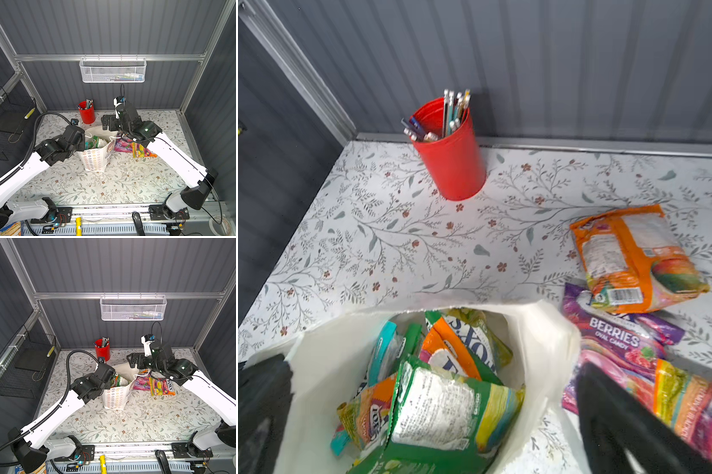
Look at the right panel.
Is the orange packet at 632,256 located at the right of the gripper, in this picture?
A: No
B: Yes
B: Yes
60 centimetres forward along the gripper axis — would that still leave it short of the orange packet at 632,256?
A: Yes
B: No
B: No
